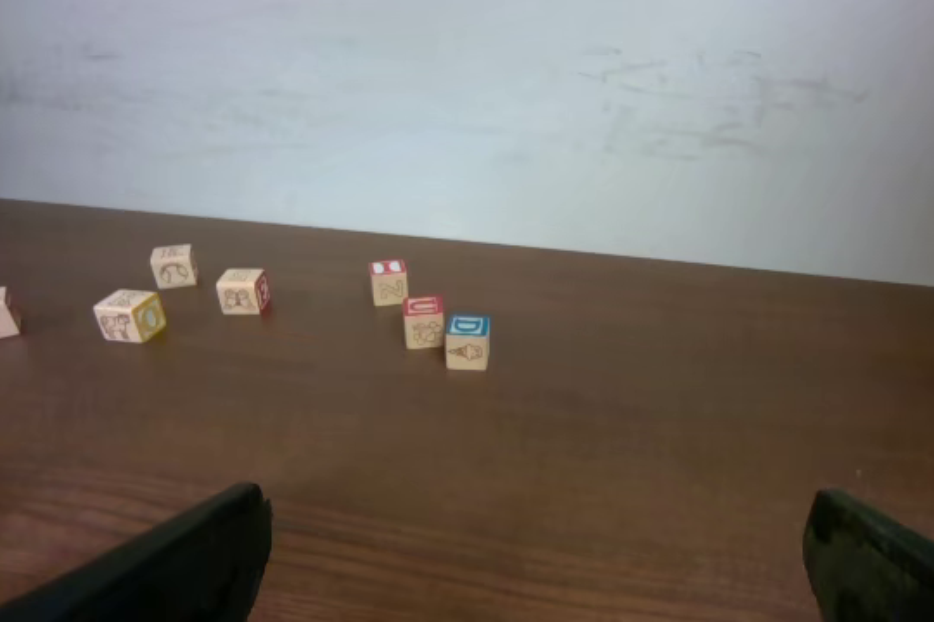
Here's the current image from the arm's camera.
How far apart are the jaw tips and the pale tan block at <130, 317>? Reply in plain English. Answer: approx 447mm
